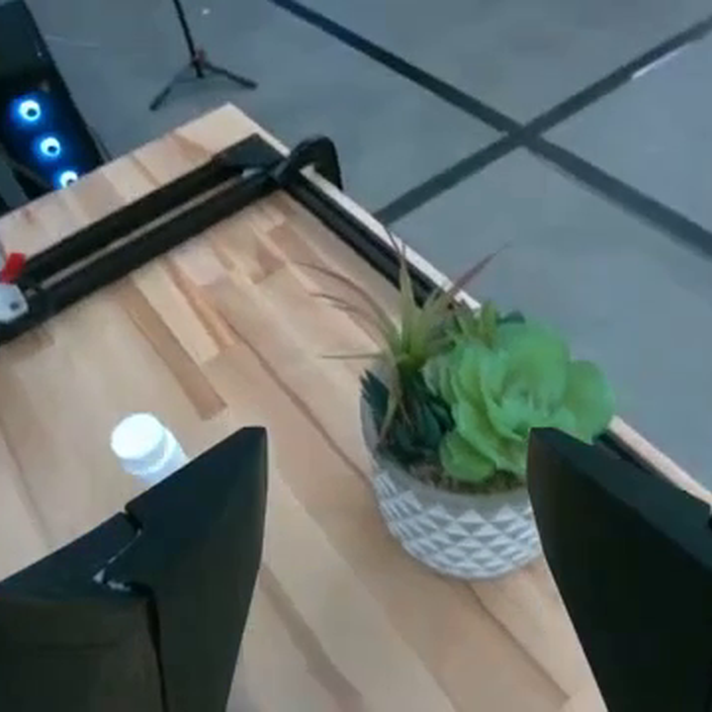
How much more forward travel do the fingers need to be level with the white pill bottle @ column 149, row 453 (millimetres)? 295 millimetres.
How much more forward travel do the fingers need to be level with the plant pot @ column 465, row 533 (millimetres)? 205 millimetres.
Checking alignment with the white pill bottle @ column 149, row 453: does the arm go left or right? Left.
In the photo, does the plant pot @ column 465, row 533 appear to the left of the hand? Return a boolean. False
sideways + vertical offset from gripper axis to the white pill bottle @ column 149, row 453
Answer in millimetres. Left: 149 millimetres, then down: 165 millimetres.
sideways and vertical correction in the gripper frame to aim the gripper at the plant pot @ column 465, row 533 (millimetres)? Right: 53 millimetres, then down: 163 millimetres.
